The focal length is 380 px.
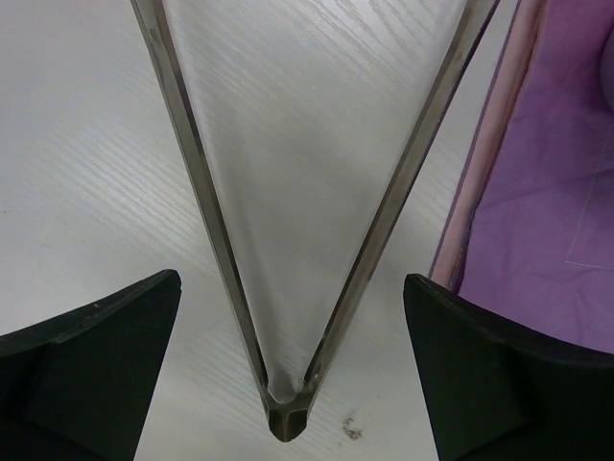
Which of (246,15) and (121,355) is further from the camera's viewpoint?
(246,15)

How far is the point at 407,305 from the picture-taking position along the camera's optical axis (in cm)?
14.6

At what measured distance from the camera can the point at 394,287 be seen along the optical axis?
7.30 inches

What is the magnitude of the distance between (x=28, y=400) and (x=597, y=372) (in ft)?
0.317

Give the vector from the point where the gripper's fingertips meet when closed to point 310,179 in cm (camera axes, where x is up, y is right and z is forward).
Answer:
(4.2, 0.9, 1.7)

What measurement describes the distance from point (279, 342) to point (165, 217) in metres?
0.086

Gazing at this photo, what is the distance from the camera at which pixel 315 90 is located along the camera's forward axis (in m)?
0.153

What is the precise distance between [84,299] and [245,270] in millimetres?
84

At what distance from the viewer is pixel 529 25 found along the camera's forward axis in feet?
0.454

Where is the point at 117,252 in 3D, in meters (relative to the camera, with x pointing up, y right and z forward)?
(-0.008, -0.089, 0.179)

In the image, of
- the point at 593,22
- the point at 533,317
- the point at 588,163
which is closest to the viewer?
the point at 593,22

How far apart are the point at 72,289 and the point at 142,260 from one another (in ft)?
0.136

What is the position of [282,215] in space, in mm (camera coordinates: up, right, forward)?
(9, -9, 172)

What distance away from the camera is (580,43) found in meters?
0.139

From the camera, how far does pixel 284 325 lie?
0.194 meters

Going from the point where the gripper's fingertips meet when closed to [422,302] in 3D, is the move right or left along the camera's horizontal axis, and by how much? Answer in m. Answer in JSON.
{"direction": "right", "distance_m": 0.045}

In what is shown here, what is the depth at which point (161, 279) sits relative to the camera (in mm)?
137

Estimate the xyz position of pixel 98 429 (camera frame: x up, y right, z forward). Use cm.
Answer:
(-5.0, -5.3, 9.6)

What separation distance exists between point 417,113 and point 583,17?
0.213 ft

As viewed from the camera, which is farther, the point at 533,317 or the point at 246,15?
the point at 533,317

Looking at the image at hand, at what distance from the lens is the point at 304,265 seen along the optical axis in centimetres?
18.1

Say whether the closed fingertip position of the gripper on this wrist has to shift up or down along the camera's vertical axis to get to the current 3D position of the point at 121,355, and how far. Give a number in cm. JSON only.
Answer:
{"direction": "down", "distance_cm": 1.7}

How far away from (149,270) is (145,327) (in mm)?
66

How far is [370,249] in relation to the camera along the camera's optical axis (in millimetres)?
178

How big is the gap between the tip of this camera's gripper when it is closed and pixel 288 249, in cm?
3.1

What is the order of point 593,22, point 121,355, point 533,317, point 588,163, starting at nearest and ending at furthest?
point 121,355, point 593,22, point 588,163, point 533,317

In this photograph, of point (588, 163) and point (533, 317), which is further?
point (533, 317)
